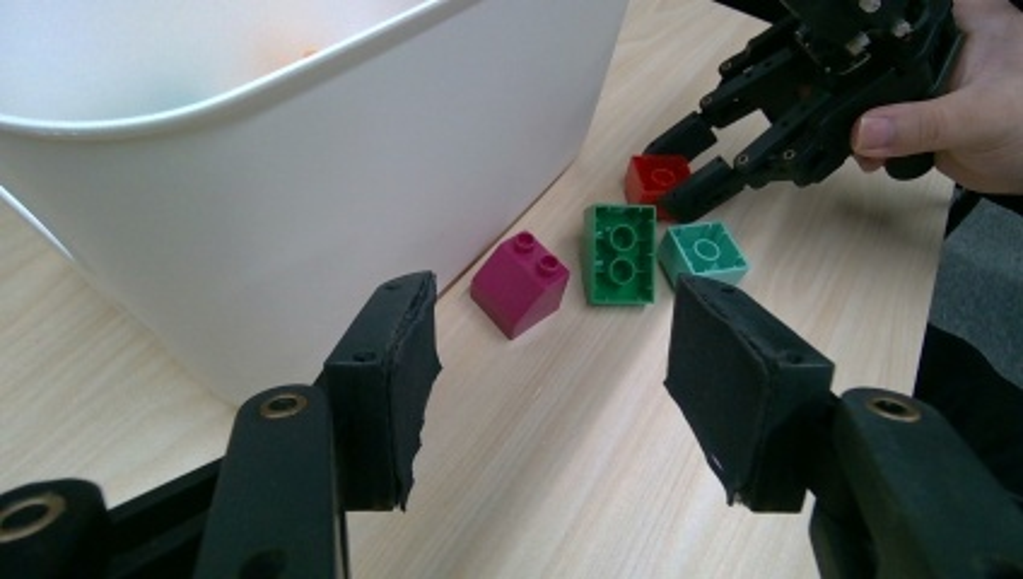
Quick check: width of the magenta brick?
Around 4.3 centimeters.

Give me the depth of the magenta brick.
Around 23.4 centimeters.

